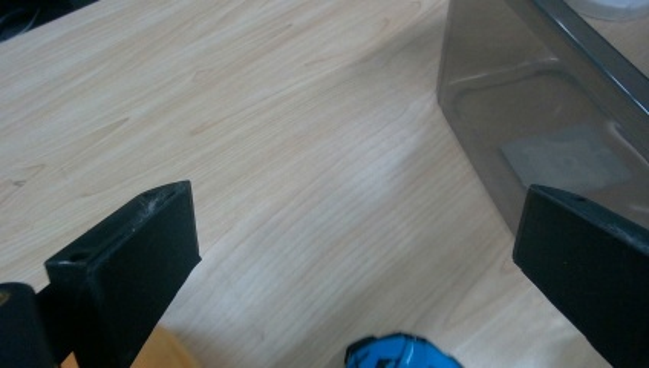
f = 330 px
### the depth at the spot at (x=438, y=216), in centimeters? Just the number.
22.0

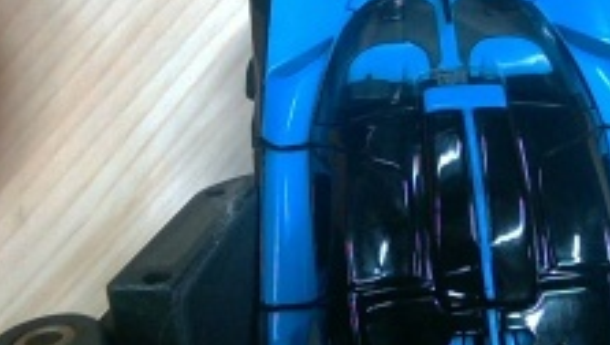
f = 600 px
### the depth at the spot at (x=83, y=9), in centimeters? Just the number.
16.1

